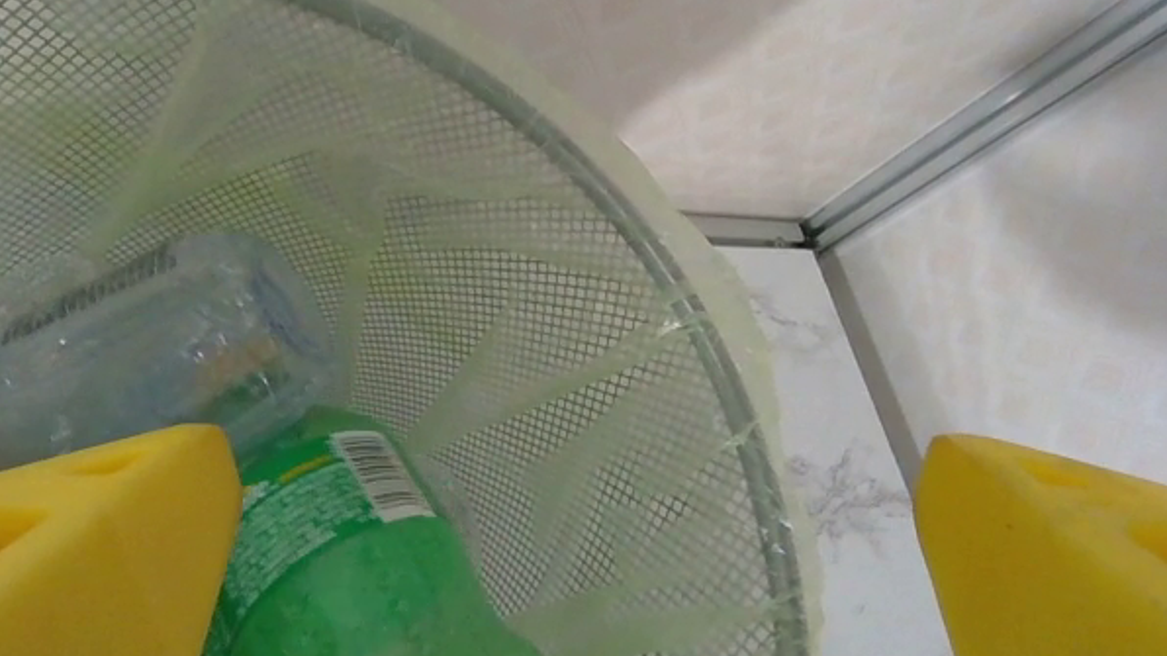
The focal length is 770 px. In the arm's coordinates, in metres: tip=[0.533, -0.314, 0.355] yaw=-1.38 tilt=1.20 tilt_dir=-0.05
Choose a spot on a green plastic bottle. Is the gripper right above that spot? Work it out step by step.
Green plastic bottle: pixel (351, 598)
Going straight down, the gripper lands at: (362, 584)
Offset right in the image ≈ -0.002 m
Offset up in the image ≈ -0.003 m
Image right, in the arm's axes = (cos(yaw), sin(yaw)) = (cos(-1.38), sin(-1.38)) = (0.190, -0.982)
Image up, in the arm's axes = (-sin(yaw), cos(yaw)) = (0.982, 0.190)
Move = offset right · image right + offset up · image up = -0.002 · (0.190, -0.982) + (-0.003) · (0.982, 0.190) = (-0.003, 0.001) m
Target = tip + move = (0.533, -0.314) + (-0.003, 0.001) = (0.530, -0.313) m
Distance to move = √((-0.003)² + 0.001²) = 0.003 m
Lined up (within 0.02 m)? 0.003 < 0.02, so yes
